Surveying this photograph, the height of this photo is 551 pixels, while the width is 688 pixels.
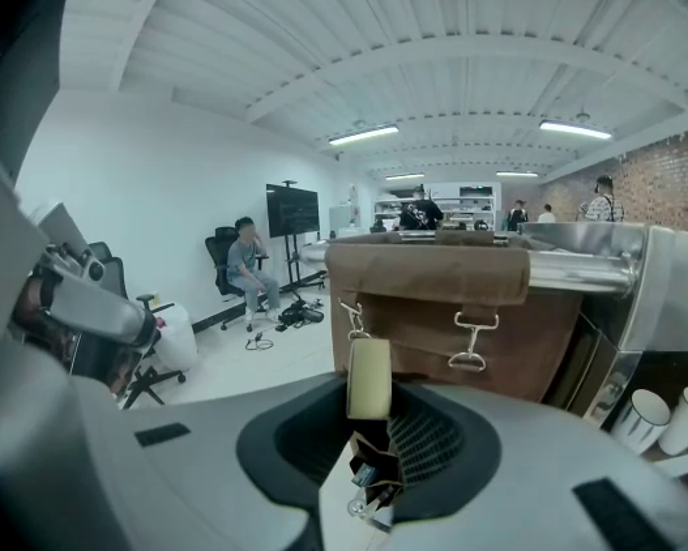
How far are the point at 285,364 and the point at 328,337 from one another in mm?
592

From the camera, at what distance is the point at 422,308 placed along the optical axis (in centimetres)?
16.3

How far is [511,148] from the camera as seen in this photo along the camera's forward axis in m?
2.854

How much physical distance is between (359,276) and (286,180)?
3.708 meters

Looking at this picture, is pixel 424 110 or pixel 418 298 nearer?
pixel 418 298

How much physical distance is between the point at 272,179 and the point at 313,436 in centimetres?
375.2

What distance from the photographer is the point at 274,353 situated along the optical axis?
6.496 feet

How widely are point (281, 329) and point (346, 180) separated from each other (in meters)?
3.888

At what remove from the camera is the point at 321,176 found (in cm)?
405.3

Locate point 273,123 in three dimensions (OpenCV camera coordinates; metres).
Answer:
(-1.294, -2.607, 2.858)

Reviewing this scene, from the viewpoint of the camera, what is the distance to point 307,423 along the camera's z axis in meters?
0.067

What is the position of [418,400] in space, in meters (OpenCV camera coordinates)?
(0.031, 0.054, 0.072)

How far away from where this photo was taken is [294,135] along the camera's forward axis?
3.343 m

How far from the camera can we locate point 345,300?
0.593ft

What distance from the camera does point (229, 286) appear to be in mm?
2493

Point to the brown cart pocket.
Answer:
(439, 304)

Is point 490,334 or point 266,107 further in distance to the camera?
point 266,107

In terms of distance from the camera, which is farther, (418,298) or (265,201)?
(265,201)
